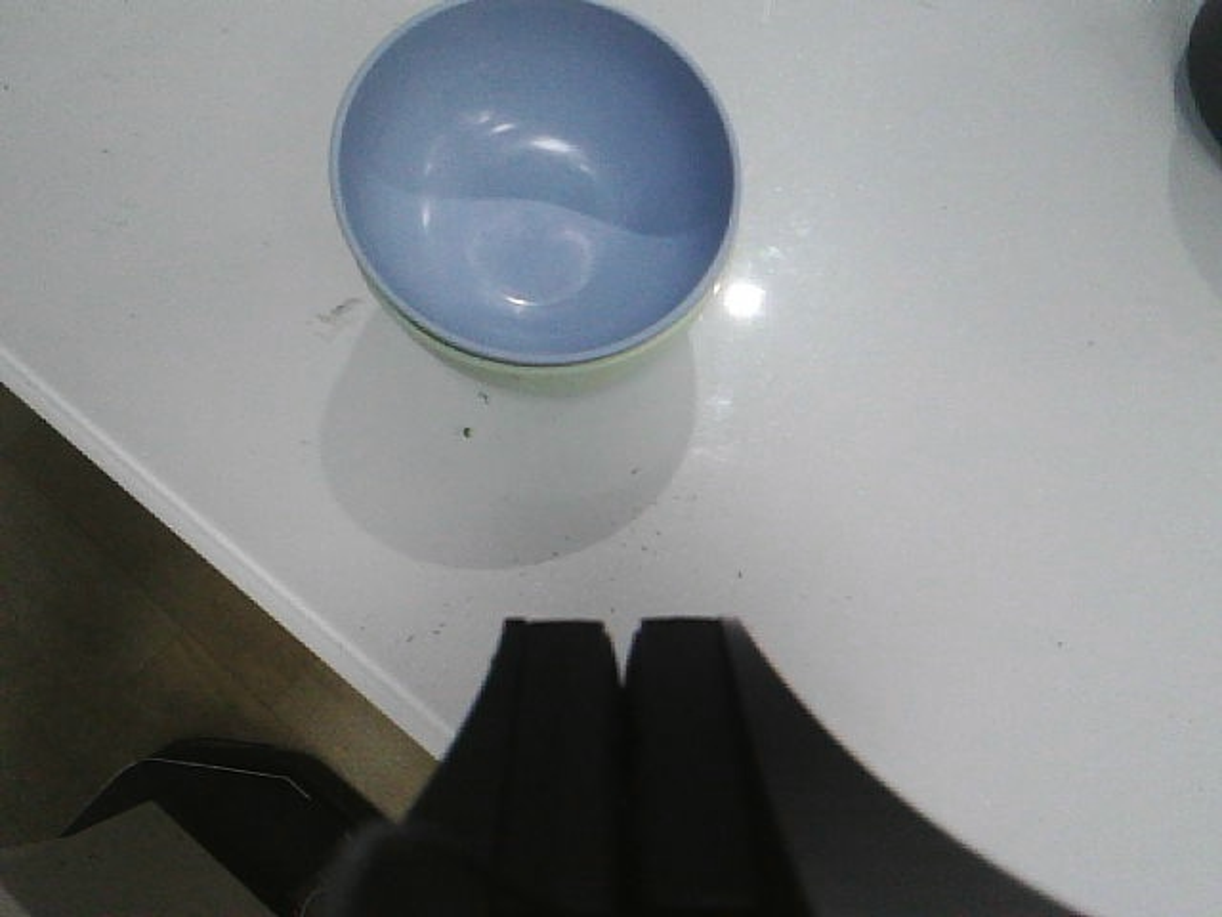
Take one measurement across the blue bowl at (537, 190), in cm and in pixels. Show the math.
Physical size ≈ 13.4 cm
Opposite edges: (333, 183), (736, 183)
Size in pixels = 736 - 333 = 403 px
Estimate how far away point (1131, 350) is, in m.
0.369
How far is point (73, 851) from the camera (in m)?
0.712
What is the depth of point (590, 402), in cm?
35.9
